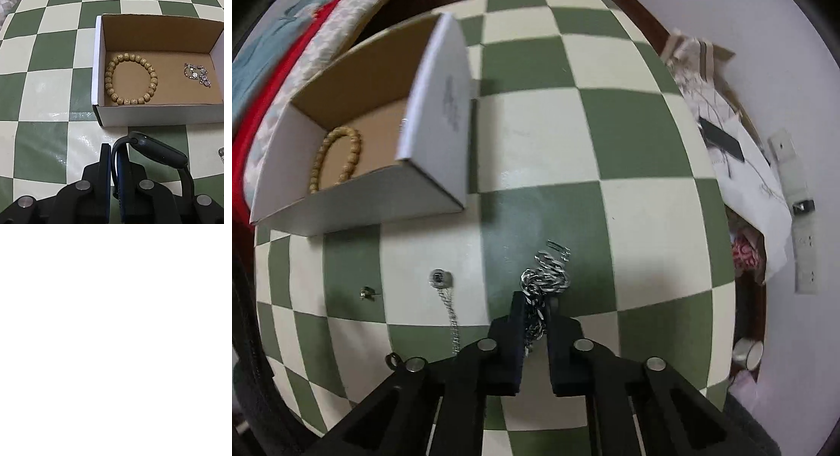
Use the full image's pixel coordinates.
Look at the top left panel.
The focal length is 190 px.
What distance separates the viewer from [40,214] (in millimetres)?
66

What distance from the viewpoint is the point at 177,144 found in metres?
0.221

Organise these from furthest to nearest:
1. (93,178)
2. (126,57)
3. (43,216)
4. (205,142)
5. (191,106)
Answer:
1. (126,57)
2. (205,142)
3. (191,106)
4. (93,178)
5. (43,216)

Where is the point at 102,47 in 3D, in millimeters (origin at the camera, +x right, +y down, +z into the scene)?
(-12, -82, 222)

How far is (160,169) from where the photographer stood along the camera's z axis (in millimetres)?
212

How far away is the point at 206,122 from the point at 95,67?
0.163m

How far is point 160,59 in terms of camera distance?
0.262 m

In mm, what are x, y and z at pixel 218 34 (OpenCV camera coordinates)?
(158, -111, 220)

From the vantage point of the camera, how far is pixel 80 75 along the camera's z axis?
10.20 inches

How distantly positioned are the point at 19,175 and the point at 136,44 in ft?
0.804

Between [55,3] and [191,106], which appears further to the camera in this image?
[55,3]

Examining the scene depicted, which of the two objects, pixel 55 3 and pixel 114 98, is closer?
pixel 114 98

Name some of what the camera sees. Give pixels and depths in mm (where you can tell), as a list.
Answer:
- open cardboard box (171, 117): 198 mm
- dark smartwatch (160, 152): 102 mm
- wooden bead bracelet (131, 79)

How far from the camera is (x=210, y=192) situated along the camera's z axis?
197 millimetres

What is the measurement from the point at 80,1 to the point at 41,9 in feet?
0.273

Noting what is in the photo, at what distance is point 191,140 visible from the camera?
221 millimetres

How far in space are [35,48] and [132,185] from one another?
0.925 feet

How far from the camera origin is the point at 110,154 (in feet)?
0.370
